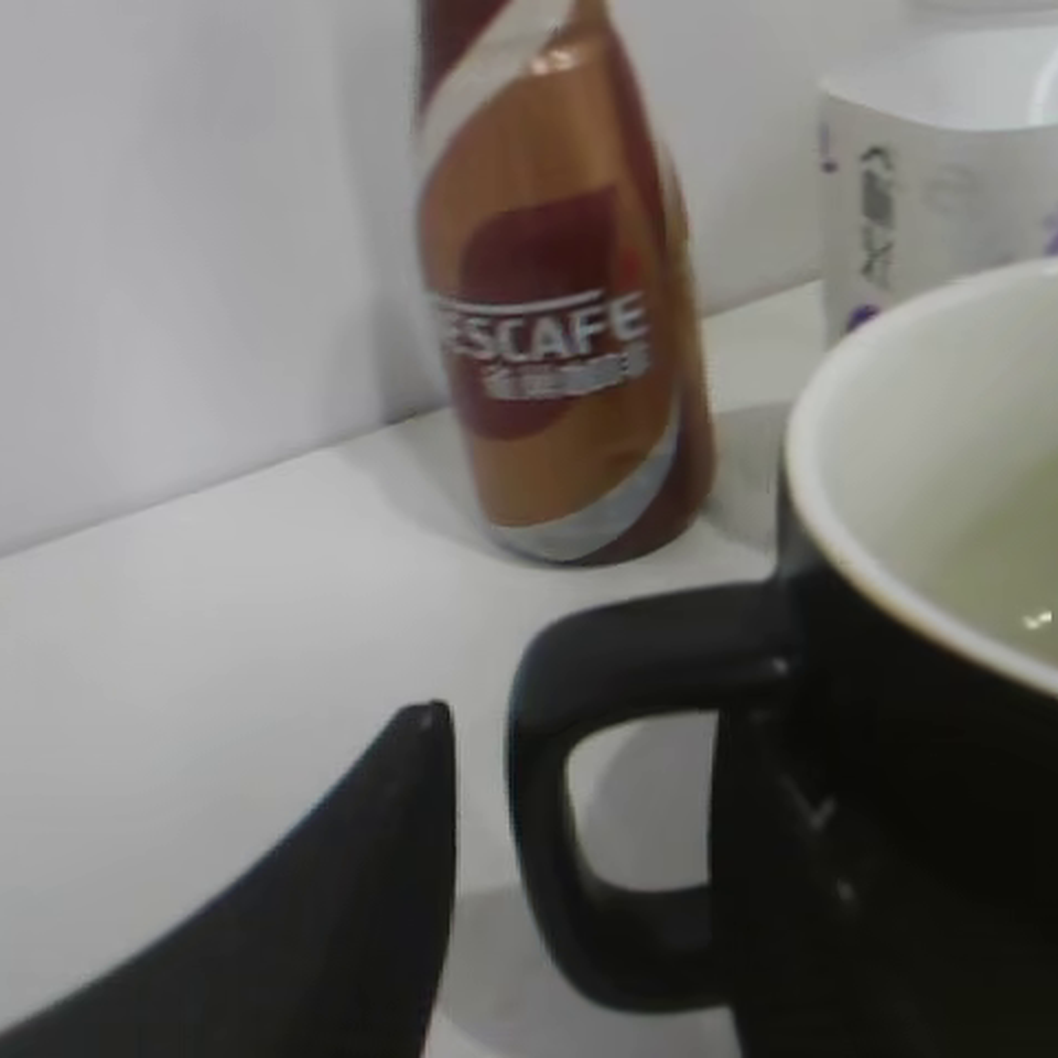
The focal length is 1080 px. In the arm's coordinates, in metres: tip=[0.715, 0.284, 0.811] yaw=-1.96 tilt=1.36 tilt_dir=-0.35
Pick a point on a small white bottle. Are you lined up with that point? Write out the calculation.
Small white bottle: at (1015, 131)
Going straight down, the gripper lands at: (635, 1040)
Offset right in the picture ≈ 0.071 m
Offset up in the picture ≈ 0.082 m
Picture right, in the arm's axes = (cos(yaw), sin(yaw)) = (cos(-1.96), sin(-1.96)) = (-0.379, -0.925)
Picture up, in the arm's axes = (-sin(yaw), cos(yaw)) = (0.925, -0.379)
Move = offset right × picture right + offset up × picture up = 0.071 × (-0.379, -0.925) + 0.082 × (0.925, -0.379) = (0.049, -0.097) m
Goal = tip + move = (0.715, 0.284) + (0.049, -0.097) = (0.764, 0.187) m
Length of the move = √(0.049² + (-0.097)²) = 0.109 m
Lined up (within 0.02 m)? 0.109 ≥ 0.02, so no
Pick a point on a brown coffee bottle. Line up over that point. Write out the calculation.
Brown coffee bottle: at (554, 232)
Going straight down, the gripper lands at: (635, 1040)
Offset right in the picture ≈ 0.000 m
Offset up in the picture ≈ 0.113 m
Picture right, in the arm's axes = (cos(yaw), sin(yaw)) = (cos(-1.96), sin(-1.96)) = (-0.379, -0.925)
Picture up, in the arm's axes = (-sin(yaw), cos(yaw)) = (0.925, -0.379)
Move = offset right × picture right + offset up × picture up = 0.000 × (-0.379, -0.925) + 0.113 × (0.925, -0.379) = (0.105, -0.043) m
Goal = tip + move = (0.715, 0.284) + (0.105, -0.043) = (0.820, 0.241) m
Length of the move = √(0.105² + (-0.043)²) = 0.113 m
Lined up to begin with (within 0.02 m)? 0.113 ≥ 0.02, so no
